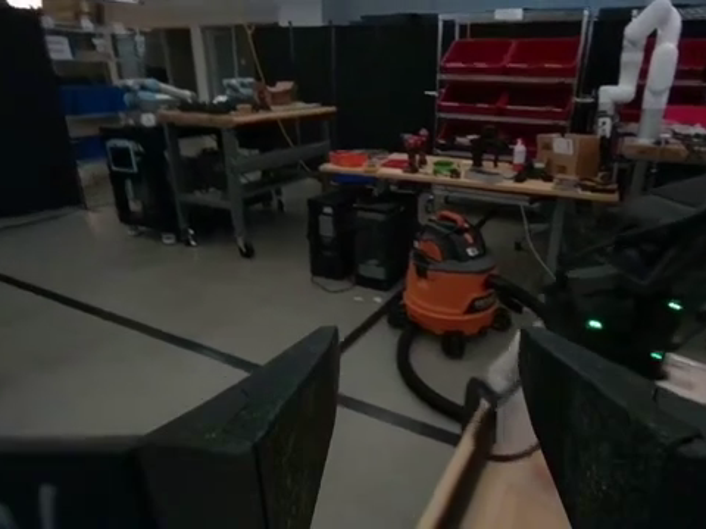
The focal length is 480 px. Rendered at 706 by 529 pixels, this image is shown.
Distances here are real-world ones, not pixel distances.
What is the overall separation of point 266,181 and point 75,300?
1634mm

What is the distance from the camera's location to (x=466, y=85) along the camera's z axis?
416.0 centimetres

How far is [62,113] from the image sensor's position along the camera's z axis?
4.605 m

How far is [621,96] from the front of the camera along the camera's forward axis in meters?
2.166

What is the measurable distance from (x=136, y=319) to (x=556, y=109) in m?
3.338

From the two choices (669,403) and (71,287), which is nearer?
(669,403)

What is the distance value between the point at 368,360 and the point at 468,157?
5.611 feet

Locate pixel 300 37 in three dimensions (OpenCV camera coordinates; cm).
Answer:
(-52.8, -234.0, 497.0)

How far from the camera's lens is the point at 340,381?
2.179 m

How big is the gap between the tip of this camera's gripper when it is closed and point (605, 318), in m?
0.390

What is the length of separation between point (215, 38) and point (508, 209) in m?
3.725

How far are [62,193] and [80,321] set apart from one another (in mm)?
2519

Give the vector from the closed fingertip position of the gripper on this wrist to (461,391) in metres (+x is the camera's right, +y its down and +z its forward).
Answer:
(0.457, 0.539, 1.947)

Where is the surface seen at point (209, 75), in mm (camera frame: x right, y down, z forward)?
(-1594, -2117, 5489)

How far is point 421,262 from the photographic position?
2.376 m

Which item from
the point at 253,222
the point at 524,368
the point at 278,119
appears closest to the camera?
the point at 524,368

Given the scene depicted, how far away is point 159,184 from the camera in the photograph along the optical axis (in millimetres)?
3878

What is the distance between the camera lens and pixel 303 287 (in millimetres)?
3131

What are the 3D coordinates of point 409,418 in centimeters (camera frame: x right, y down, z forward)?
(23.3, 62.6, 191.9)

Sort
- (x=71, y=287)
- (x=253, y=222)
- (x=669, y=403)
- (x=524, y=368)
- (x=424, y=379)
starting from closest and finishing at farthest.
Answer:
(x=669, y=403), (x=524, y=368), (x=424, y=379), (x=71, y=287), (x=253, y=222)

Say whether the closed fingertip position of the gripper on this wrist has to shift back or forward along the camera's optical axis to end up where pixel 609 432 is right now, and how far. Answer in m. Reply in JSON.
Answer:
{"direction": "back", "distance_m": 0.041}

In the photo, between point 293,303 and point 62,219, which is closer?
point 293,303

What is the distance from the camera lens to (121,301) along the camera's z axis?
9.771ft

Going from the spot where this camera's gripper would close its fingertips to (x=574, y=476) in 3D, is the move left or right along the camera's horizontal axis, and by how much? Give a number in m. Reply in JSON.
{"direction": "right", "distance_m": 0.019}

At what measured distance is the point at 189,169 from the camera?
12.619 ft

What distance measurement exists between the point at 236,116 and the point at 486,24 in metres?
2.420

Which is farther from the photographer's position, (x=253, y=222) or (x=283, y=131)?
(x=253, y=222)
